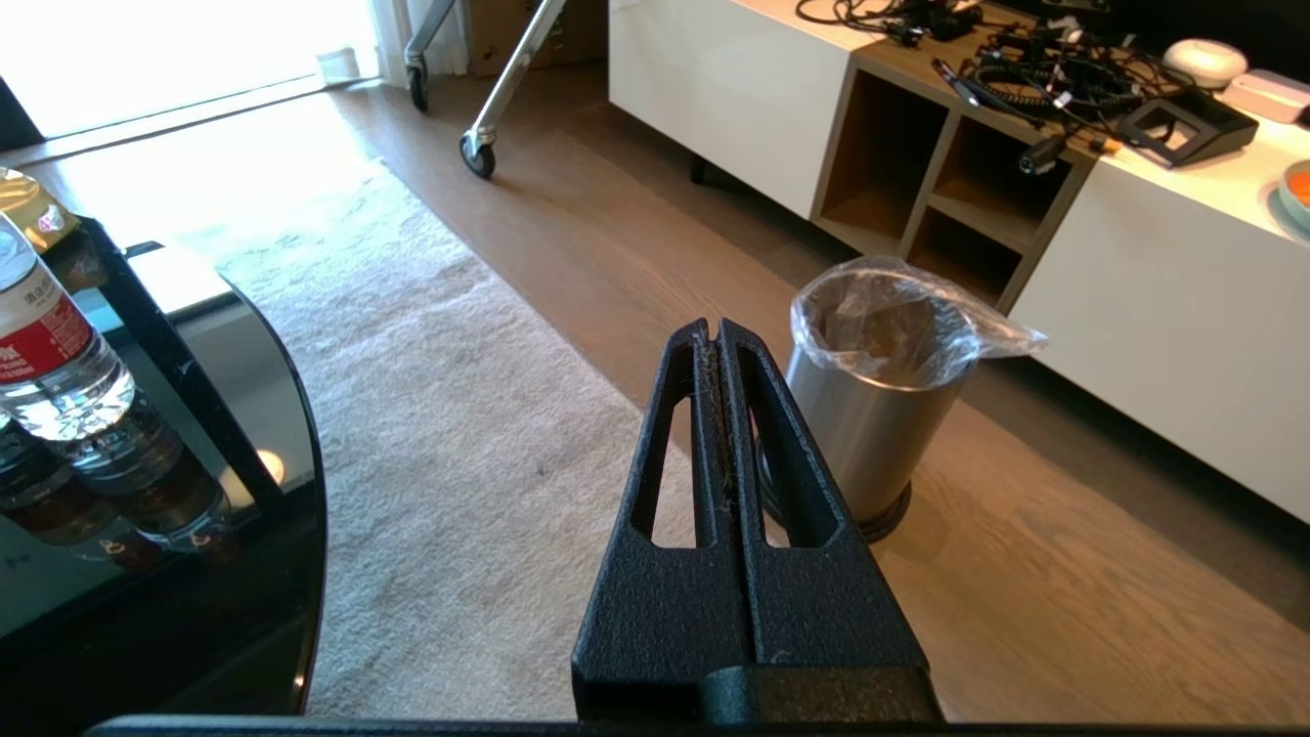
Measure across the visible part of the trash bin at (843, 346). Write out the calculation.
Physical size ≈ 20.7 cm
Edges: (792, 305), (938, 423)
Apparent size = √((938 − 792)² + (423 − 305)²) = 188 px
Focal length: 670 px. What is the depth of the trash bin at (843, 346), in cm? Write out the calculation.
Distance = focal length × physical size ÷ apparent size = 670 × 20.7 ÷ 188 = 73.8 cm
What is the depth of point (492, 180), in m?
1.480
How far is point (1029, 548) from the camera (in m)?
0.907
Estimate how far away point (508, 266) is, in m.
1.276
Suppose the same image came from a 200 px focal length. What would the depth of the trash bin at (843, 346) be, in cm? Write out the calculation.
Distance = focal length × physical size ÷ apparent size = 200 × 20.7 ÷ 188 = 22.0 cm
